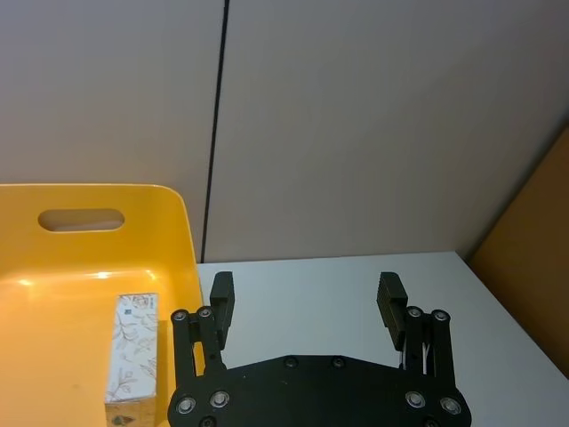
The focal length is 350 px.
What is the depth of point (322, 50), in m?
0.32
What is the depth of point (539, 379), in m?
0.42
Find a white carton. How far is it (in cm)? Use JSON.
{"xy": [131, 382], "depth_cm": 25.7}
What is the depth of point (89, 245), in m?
0.38
